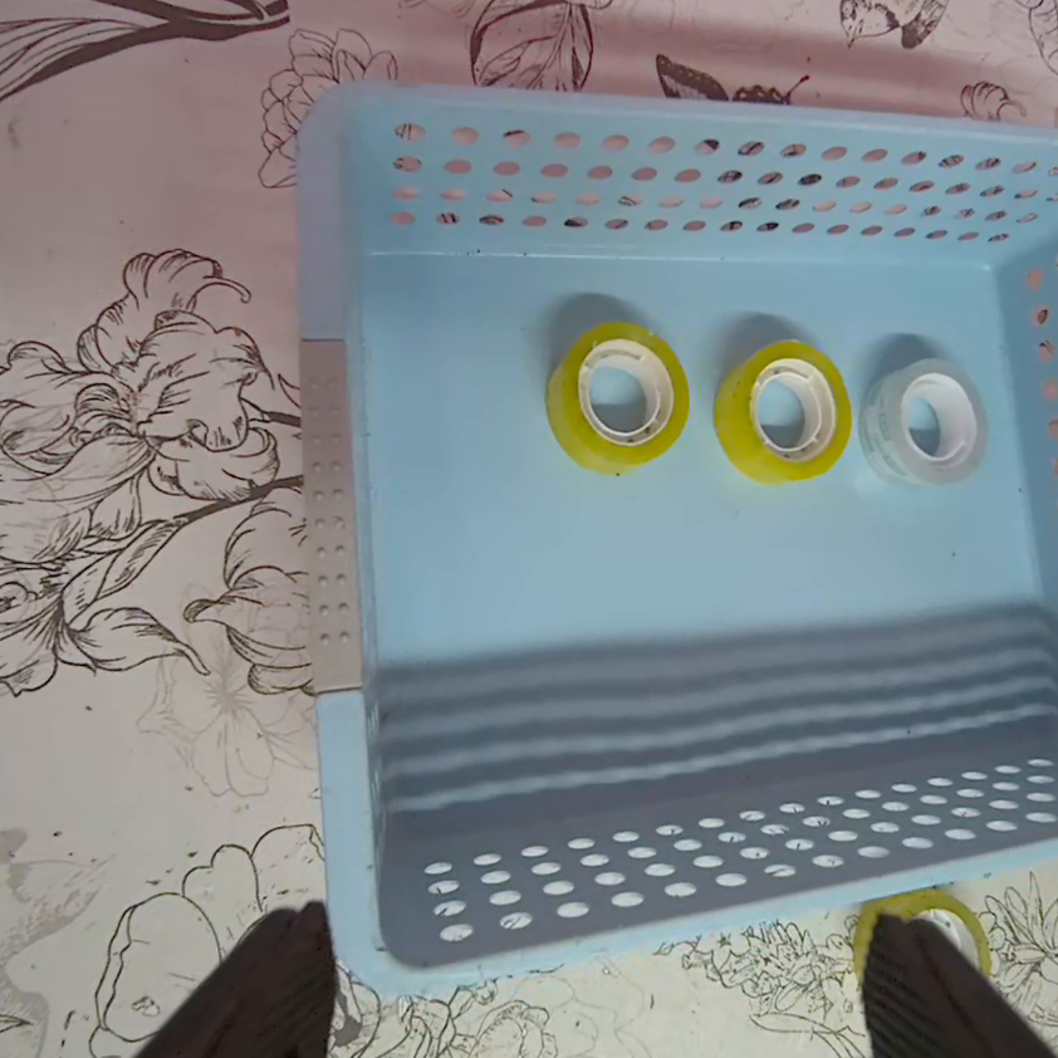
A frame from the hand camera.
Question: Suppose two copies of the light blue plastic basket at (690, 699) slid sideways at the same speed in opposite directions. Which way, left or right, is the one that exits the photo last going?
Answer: Left.

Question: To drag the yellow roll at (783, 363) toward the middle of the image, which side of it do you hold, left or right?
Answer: Left.

